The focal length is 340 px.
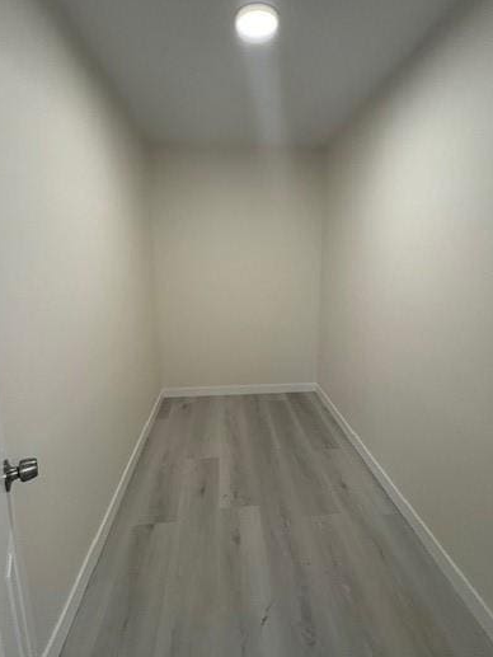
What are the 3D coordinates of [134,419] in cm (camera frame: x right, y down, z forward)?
(-80, 65, 244)

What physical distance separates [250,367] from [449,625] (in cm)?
245

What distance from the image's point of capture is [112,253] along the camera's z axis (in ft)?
6.59

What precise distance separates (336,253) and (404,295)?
1.21 meters

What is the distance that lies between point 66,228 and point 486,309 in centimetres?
170

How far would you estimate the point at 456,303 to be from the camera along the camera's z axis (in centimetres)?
144

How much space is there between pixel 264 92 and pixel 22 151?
5.17 ft

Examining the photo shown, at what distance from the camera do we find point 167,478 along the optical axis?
2.27 metres

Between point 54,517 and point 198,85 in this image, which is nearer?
point 54,517

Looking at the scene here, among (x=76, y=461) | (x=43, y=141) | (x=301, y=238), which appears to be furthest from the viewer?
(x=301, y=238)

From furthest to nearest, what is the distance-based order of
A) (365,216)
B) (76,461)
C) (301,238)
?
(301,238) → (365,216) → (76,461)

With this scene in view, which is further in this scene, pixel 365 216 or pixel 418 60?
pixel 365 216

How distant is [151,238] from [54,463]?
2263 mm

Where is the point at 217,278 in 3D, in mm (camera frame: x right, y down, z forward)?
(-276, -483, 3298)

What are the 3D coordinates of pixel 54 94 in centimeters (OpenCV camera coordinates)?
(-76, -92, 133)

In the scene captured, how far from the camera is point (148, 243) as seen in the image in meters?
2.97

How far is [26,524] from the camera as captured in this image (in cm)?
110

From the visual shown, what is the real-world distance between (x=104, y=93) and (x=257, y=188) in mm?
1545

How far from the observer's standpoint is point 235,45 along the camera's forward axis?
5.26 ft

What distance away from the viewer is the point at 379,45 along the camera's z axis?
1.61 m

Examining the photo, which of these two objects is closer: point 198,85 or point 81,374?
point 81,374

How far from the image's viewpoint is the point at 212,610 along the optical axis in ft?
4.62

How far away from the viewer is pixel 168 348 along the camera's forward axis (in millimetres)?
3430
